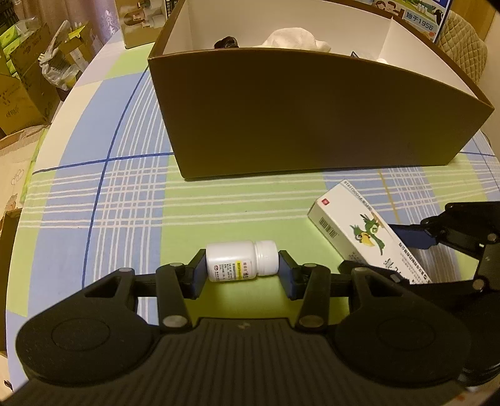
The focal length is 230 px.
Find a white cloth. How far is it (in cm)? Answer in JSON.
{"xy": [292, 38], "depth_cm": 26.5}
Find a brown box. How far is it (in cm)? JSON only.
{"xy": [247, 109], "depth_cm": 14.1}
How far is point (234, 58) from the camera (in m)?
0.107
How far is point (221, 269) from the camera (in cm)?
14.0
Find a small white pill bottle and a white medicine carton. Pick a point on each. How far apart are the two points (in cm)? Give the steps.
Small white pill bottle: at (235, 259), depth ≈ 14.1 cm
White medicine carton: at (346, 219), depth ≈ 16.3 cm
Offset across the image ≈ 8.5 cm
Depth offset = 16.3 − 14.1 = 2.2 cm
Total distance = √(offset across the image² + depth offset²) = √(8.5² + 2.2²) = 8.8 cm
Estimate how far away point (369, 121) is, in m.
0.157
